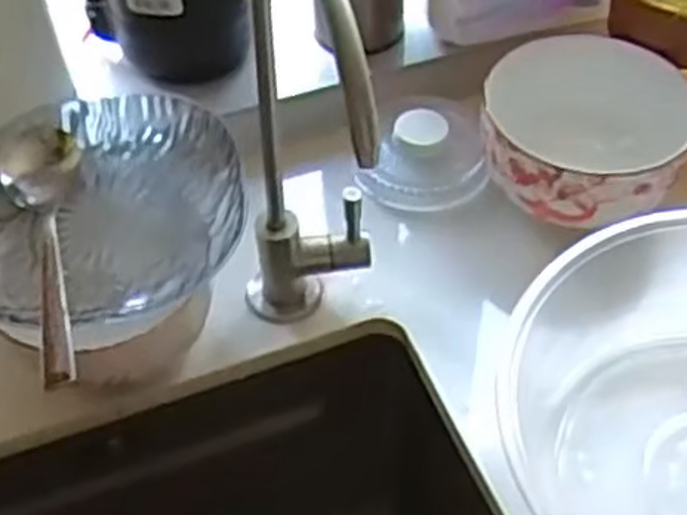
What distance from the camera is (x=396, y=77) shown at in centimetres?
63.7

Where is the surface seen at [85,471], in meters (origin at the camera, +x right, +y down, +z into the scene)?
(-0.146, 0.121, 0.542)

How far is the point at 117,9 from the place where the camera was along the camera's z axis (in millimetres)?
590

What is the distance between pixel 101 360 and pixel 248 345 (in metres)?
0.096

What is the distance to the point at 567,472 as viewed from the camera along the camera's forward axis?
0.464 meters

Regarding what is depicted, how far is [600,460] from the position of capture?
1.531 feet

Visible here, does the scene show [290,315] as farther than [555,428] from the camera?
Yes

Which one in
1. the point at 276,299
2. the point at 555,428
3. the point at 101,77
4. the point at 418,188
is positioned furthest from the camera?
the point at 101,77

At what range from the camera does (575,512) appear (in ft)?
1.475

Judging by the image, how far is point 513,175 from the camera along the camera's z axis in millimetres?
531

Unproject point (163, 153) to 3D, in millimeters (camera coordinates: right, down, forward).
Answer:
(-98, -57, 517)

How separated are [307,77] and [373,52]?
0.051 m

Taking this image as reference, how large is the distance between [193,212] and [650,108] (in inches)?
10.98

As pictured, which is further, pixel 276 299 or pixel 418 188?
pixel 418 188

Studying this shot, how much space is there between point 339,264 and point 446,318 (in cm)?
7.8

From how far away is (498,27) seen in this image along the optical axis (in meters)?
0.629

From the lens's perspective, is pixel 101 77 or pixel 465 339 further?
pixel 101 77

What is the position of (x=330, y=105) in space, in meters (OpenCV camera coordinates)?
(-0.008, -0.099, 0.618)

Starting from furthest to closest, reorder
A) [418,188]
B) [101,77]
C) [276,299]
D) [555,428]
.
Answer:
[101,77] → [418,188] → [276,299] → [555,428]

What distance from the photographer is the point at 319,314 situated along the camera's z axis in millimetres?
538

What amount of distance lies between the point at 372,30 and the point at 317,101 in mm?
63

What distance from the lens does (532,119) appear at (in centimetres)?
59.9

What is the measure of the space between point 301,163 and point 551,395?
0.768ft
